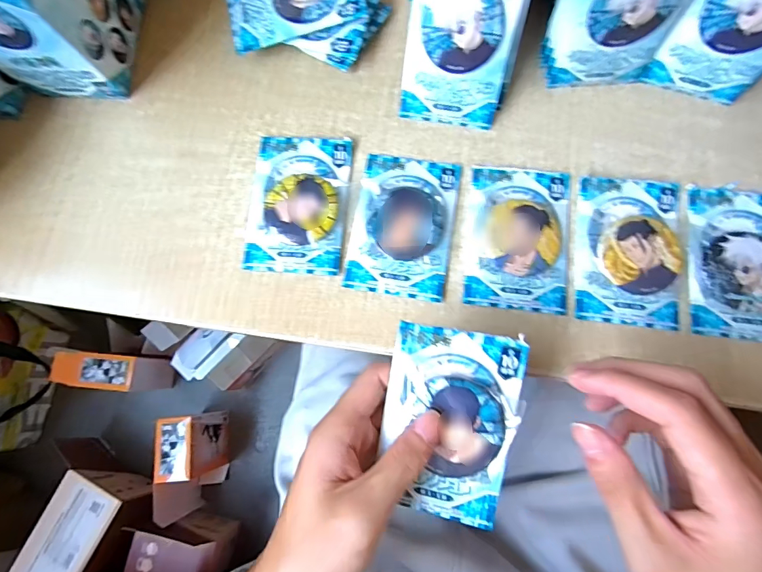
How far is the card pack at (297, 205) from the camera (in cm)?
30.3
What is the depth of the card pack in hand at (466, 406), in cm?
22.8
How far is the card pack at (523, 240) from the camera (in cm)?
29.1
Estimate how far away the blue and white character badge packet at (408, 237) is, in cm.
29.7
